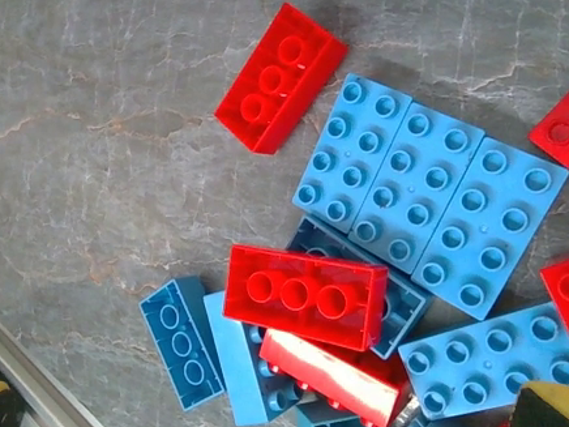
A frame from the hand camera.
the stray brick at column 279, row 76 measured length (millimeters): 64
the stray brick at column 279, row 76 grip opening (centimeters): 3.7
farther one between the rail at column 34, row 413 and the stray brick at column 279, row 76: rail
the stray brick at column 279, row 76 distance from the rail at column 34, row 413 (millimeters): 310
